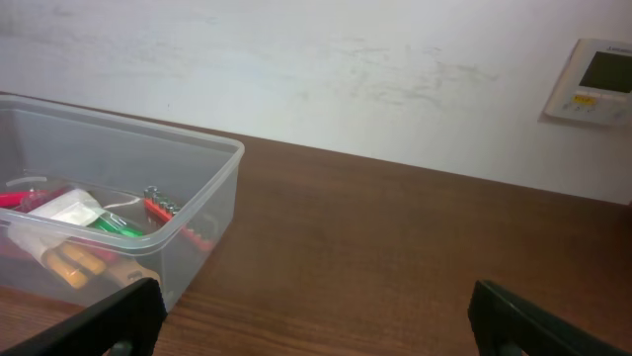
### Left or right: where is the container at (109,153) relative to the jaws?
left

### How far should I advance the hand so its fingertips are level with the container at (109,153)?
around 297 millimeters

